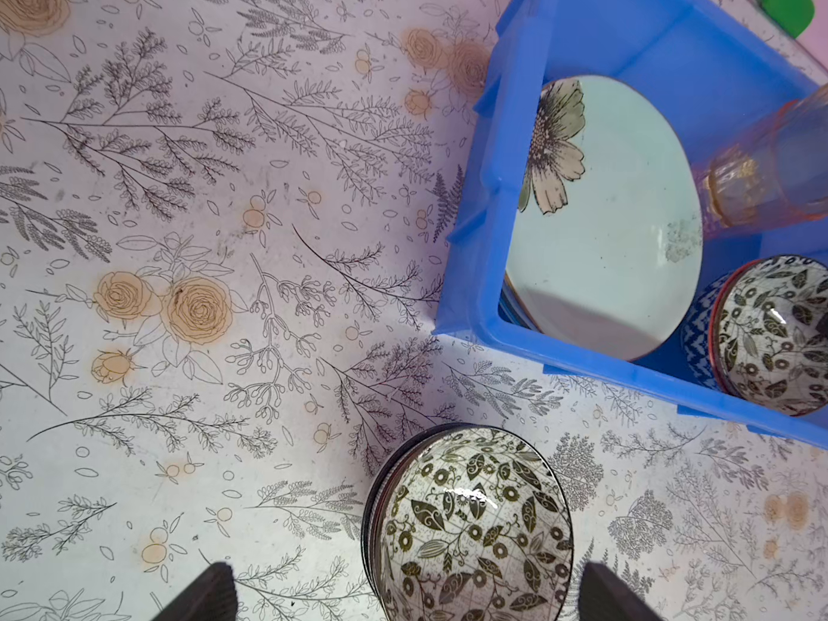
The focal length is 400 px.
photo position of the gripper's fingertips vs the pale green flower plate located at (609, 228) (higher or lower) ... Lower
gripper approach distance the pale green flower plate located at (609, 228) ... 26 cm
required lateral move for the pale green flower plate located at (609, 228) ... Right
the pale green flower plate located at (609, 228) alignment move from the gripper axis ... Right: 16 cm; up: 3 cm
